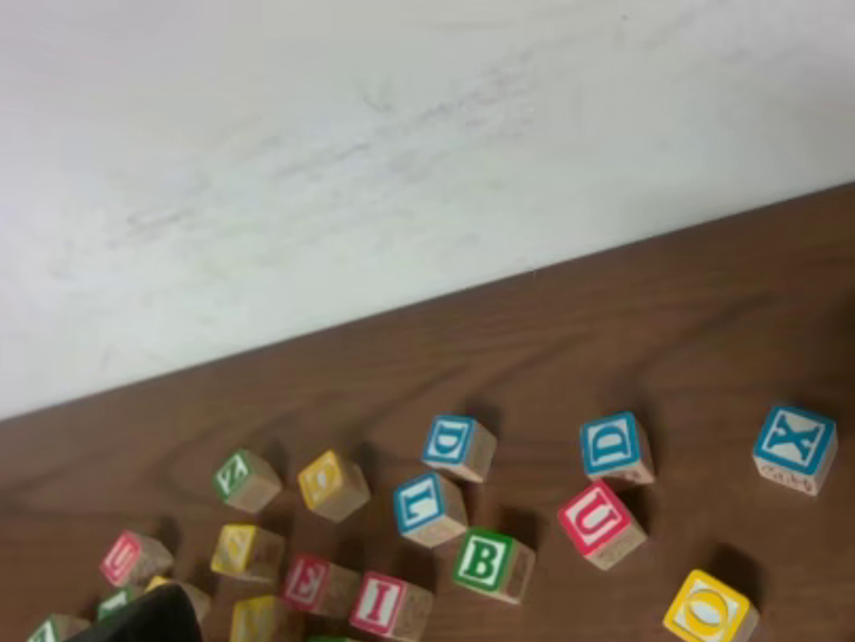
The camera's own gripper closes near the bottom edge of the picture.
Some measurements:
The lateral correction needed for the green block seen at <483, 564> is to the left.
With respect to the fingers, the cube seen at <798, 437> is located on the right.
